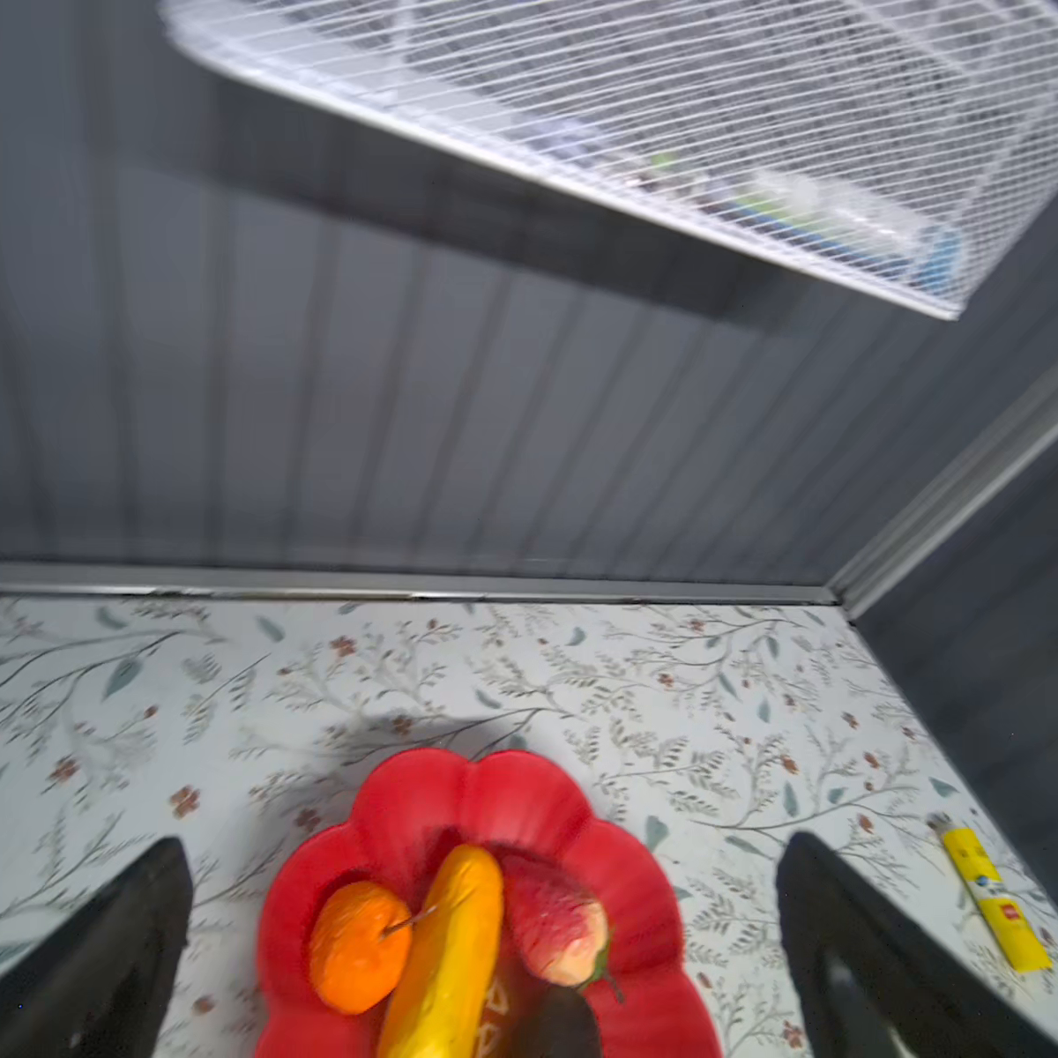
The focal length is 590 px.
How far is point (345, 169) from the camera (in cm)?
32.3
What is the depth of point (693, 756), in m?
0.510
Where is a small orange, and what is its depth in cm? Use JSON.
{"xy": [355, 964], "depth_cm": 29.6}
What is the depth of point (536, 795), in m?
0.395
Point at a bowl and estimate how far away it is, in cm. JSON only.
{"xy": [432, 802], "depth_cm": 38.0}
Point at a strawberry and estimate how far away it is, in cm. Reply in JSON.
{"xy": [555, 916], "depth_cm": 33.4}
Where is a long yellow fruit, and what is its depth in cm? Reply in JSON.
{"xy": [438, 997], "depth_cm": 29.6}
